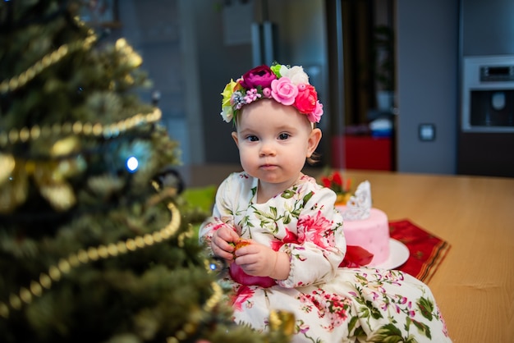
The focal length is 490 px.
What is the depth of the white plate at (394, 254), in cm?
125.5
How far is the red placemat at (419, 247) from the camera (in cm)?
133.0
